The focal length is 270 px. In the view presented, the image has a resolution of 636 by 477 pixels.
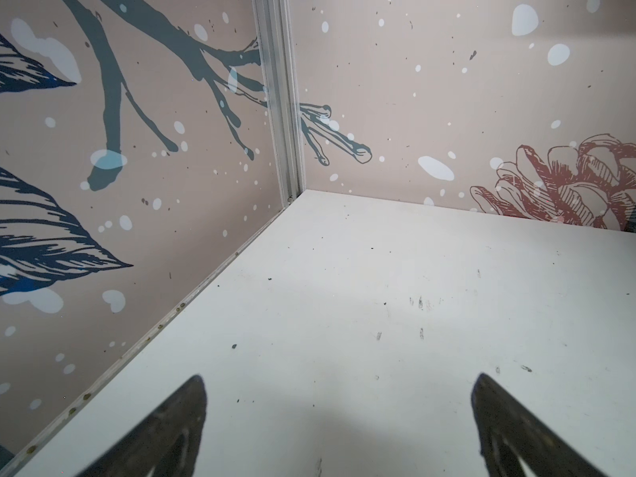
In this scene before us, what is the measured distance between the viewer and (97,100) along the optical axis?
25.6 centimetres

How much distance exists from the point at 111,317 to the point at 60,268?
6.9cm

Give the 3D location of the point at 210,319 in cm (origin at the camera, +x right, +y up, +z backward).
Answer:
(-10.7, -7.6, -28.3)

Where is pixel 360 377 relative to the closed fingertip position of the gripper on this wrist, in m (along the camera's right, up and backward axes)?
(0.030, -0.057, -0.124)

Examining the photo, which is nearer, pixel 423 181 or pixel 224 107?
pixel 224 107

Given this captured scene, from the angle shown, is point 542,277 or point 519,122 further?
point 519,122

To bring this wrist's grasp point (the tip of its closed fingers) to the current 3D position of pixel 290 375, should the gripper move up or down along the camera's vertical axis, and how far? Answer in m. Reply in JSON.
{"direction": "down", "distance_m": 0.057}

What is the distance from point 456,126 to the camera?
0.41m

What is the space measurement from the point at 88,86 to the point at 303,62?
1.010 ft

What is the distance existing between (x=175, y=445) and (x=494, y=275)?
12.95 inches

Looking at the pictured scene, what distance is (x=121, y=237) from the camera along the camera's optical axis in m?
0.29

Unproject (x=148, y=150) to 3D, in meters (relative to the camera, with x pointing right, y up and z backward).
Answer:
(-0.182, 0.090, -0.304)

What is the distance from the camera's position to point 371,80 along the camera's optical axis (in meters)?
0.42

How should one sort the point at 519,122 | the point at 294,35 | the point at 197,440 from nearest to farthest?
the point at 197,440 → the point at 519,122 → the point at 294,35

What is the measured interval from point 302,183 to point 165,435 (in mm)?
499

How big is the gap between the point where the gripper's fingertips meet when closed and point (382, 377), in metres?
0.14

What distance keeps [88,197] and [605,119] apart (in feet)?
2.01

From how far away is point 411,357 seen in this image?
9.03 inches

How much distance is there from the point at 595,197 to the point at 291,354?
482mm

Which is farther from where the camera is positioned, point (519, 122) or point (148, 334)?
point (519, 122)

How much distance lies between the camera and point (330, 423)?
0.640 feet

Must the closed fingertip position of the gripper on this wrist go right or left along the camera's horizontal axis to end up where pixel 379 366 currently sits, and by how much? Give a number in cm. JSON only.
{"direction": "right", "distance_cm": 4.7}

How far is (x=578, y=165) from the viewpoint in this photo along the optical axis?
36.4 cm

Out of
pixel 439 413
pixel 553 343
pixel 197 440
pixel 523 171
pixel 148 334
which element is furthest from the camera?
pixel 523 171

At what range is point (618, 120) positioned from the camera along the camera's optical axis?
326 mm

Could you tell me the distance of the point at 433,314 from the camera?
0.26m

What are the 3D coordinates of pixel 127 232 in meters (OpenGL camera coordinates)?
(-0.199, 0.006, -0.298)
